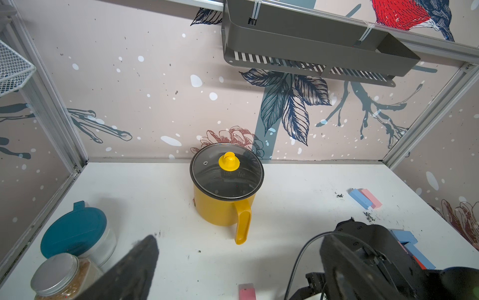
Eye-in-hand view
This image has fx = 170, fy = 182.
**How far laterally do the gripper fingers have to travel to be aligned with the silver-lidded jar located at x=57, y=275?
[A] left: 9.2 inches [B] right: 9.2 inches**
A

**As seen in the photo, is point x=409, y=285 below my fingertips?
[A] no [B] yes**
B

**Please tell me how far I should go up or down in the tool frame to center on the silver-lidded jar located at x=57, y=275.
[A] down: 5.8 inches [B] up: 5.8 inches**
A

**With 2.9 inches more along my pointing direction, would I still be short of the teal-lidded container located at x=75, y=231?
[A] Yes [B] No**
A

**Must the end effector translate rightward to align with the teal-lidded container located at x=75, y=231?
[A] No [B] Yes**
A

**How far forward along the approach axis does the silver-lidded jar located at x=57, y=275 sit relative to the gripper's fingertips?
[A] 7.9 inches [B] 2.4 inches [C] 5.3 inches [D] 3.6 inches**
B

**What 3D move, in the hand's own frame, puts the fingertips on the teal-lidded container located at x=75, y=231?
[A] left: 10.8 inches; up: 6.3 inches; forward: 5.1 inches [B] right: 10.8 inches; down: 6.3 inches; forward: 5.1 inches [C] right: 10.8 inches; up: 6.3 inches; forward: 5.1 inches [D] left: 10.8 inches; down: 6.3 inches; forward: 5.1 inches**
D

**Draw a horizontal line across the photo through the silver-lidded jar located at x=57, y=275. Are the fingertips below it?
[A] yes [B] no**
B

